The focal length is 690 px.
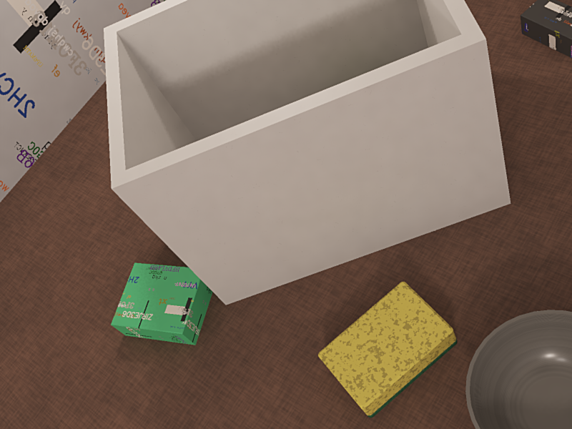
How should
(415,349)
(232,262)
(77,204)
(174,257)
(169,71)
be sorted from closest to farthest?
(415,349)
(232,262)
(169,71)
(174,257)
(77,204)

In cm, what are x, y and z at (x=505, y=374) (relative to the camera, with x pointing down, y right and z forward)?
(13.1, 18.0, 56.4)

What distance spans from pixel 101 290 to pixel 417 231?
0.360 meters

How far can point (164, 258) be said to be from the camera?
0.770 metres

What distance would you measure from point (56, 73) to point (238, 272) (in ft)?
1.419

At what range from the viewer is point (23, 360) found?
2.500 feet

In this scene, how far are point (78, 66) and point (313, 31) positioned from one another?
0.396 metres

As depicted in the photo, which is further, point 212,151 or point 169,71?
point 169,71

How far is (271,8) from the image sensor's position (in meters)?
0.657

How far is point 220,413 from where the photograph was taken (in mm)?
648

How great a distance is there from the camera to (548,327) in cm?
55.4

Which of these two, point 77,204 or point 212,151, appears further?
point 77,204

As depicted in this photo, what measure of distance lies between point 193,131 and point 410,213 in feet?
0.879

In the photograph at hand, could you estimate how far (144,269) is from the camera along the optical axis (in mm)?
731

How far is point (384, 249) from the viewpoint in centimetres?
68.0

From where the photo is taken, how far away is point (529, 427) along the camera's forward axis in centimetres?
54.6

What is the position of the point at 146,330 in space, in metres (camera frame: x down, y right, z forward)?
(0.117, -0.140, 0.694)
